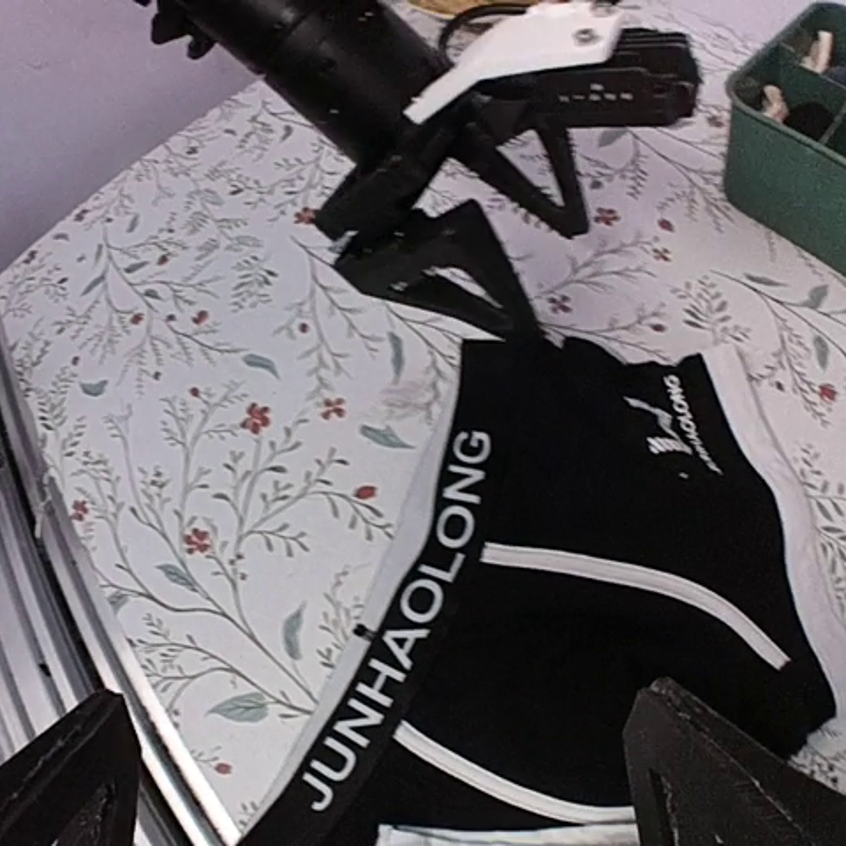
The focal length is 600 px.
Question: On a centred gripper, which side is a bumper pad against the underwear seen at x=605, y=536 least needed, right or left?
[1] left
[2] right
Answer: 1

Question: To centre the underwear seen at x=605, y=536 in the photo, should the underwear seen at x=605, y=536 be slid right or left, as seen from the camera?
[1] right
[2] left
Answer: 2

